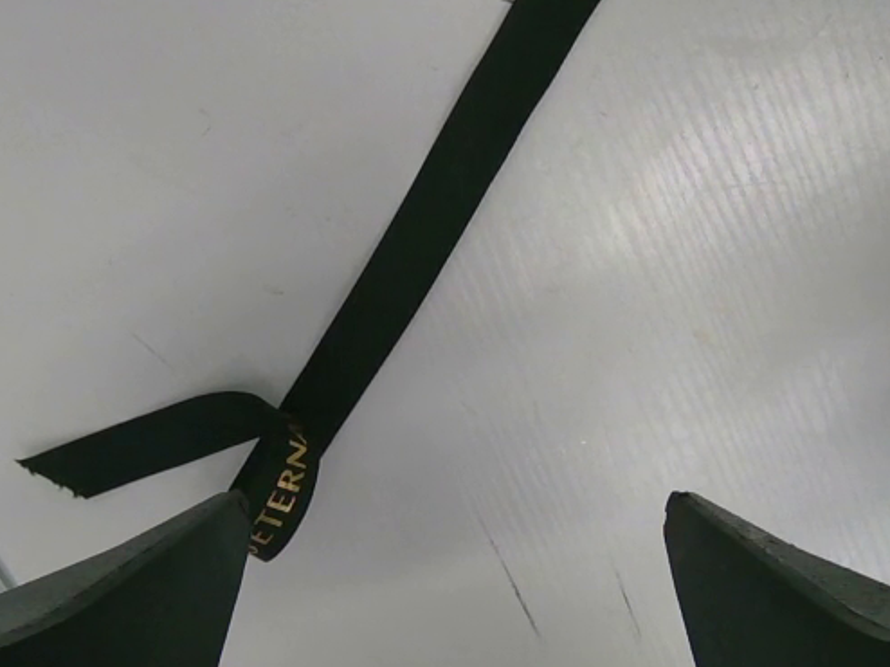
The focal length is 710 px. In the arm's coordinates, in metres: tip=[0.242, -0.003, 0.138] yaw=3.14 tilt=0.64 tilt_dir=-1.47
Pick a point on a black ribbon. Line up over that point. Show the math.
Black ribbon: pixel (415, 237)
Spot straight below the gripper: (482, 390)
Gap right in the image: about -0.024 m
Gap up in the image: about 0.057 m
Image right, in the arm's axes = (cos(yaw), sin(yaw)) = (cos(3.14), sin(3.14)) = (-1.000, 0.002)
Image up, in the arm's axes = (-sin(yaw), cos(yaw)) = (-0.002, -1.000)
Move = gap right * image right + gap up * image up = -0.024 * (-1.000, 0.002) + 0.057 * (-0.002, -1.000) = (0.024, -0.057) m
Goal = tip + move = (0.242, -0.003) + (0.024, -0.057) = (0.266, -0.060) m
Length of the move = sqrt(0.024^2 + (-0.057)^2) = 0.062 m
Lined up before moving (within 0.02 m)? 0.062 >= 0.02, so no
